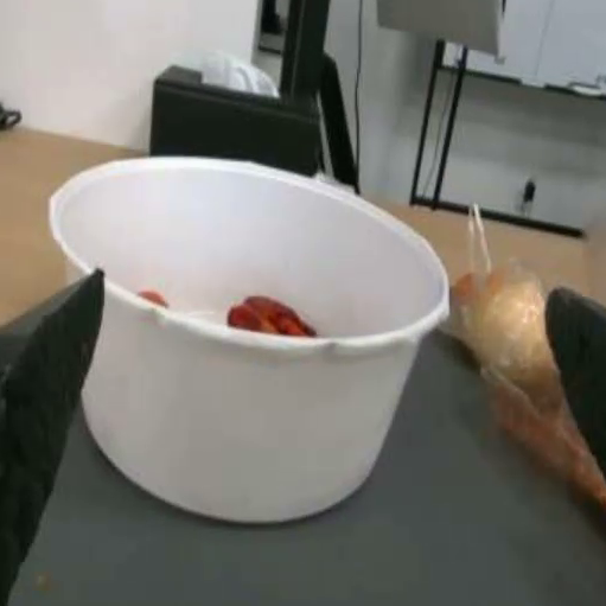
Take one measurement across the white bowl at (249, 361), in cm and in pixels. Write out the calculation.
Physical size ≈ 21.9 cm
Edges: (249, 164), (249, 521)
Size in the image = 521 - 164 = 357 px
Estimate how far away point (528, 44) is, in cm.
275.3
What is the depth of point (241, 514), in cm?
28.6
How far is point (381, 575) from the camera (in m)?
0.28
